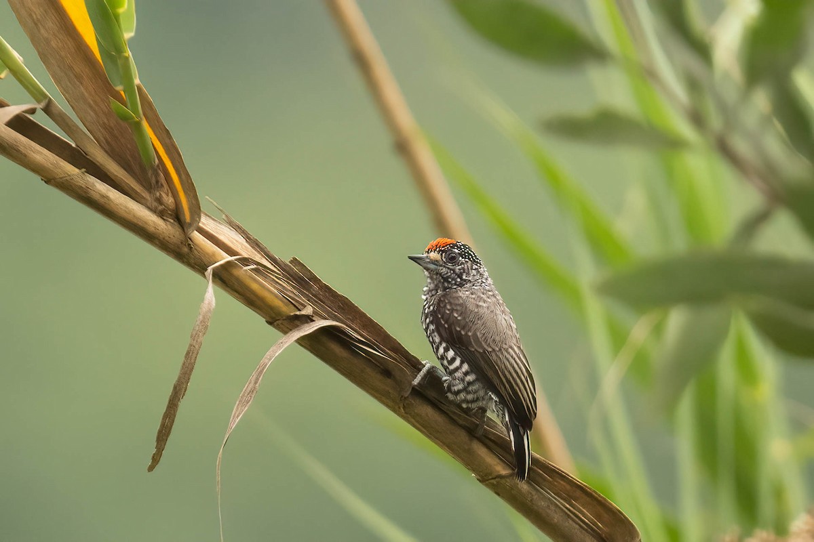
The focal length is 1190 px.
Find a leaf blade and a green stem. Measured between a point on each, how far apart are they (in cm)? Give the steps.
Leaf blade: at (611, 129), depth ≈ 53.1 cm
Green stem: at (134, 106), depth ≈ 43.7 cm
Gap across the image ≈ 19.1 cm
Depth gap = 53.1 − 43.7 = 9.4 cm
Straight-line distance = √(gap across the image² + depth gap²) = √(19.1² + 9.4²) = 21.3 cm
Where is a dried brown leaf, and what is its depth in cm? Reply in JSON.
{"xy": [186, 366], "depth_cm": 43.2}
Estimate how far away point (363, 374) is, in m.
0.47
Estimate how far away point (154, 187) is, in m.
0.45
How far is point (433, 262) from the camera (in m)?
0.66
